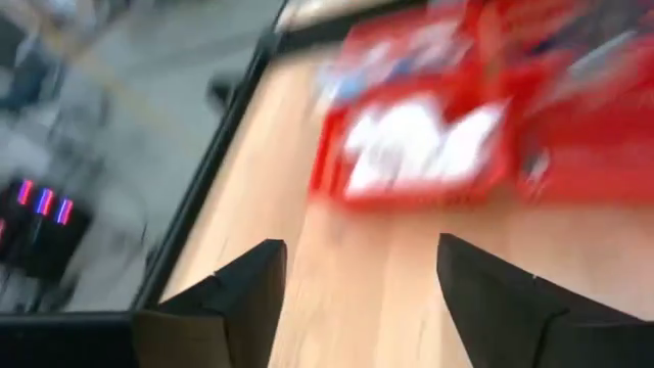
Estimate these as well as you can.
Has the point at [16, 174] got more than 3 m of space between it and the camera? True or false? false
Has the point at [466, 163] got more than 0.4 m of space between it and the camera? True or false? false
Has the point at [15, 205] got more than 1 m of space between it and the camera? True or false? true
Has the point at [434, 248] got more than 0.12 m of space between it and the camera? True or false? true
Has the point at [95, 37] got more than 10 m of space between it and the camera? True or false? false
